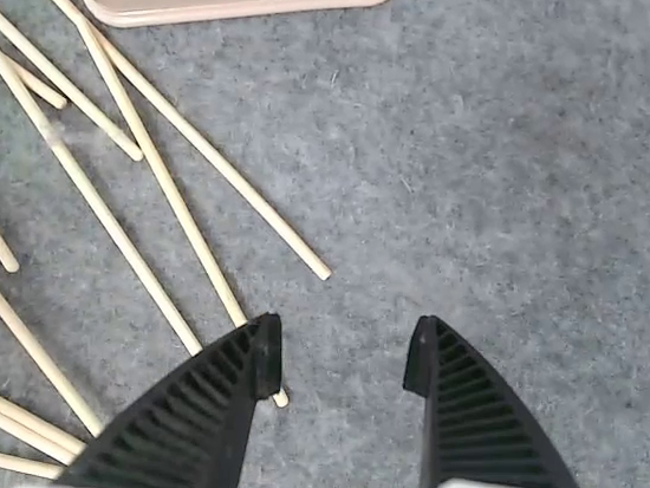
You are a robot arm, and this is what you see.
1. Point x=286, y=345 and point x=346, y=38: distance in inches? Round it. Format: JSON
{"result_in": 6}
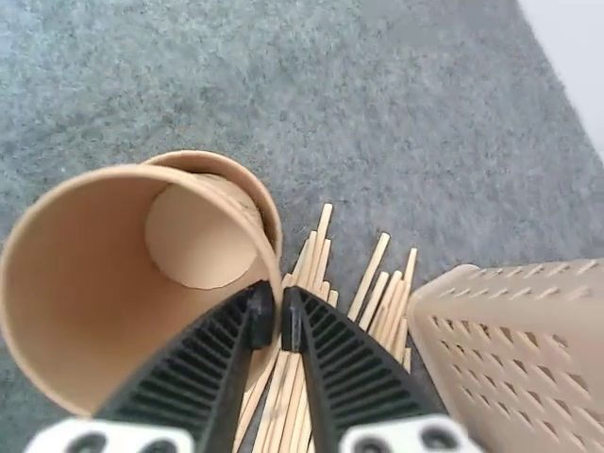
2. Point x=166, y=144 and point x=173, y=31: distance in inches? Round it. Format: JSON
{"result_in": 3}
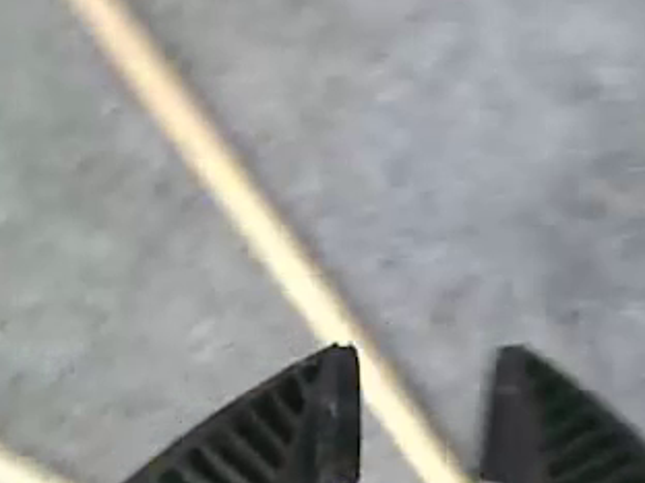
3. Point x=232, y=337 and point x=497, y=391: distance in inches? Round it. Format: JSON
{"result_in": 3}
